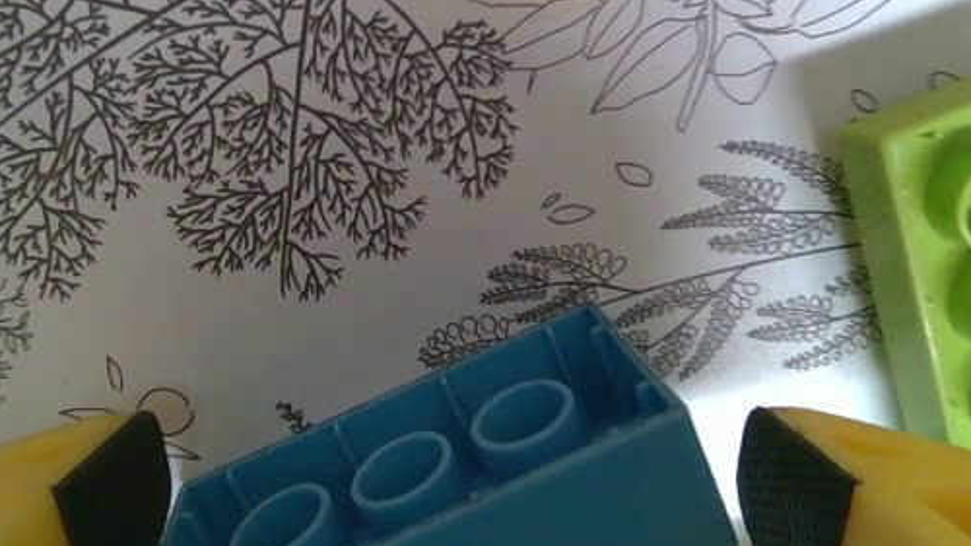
Query: If a scanner bar swept this photo starting at its right side, which would it pass over later, the blue lego at [529, 488] or the lime green brick at [946, 168]?
Result: the blue lego
Query: Which side of the blue lego at [529, 488] is the inner side, facing the lime green brick at [946, 168], in the image, right or left?
Result: right
